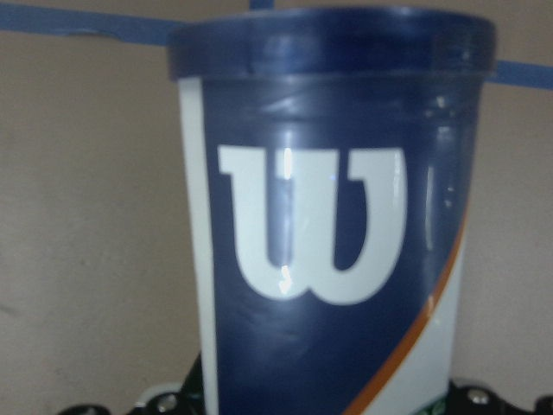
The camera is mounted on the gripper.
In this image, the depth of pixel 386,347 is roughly 118 mm.
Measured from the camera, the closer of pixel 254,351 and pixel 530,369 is pixel 254,351.
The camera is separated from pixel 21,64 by 151 mm.
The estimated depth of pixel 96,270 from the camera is 175 mm.
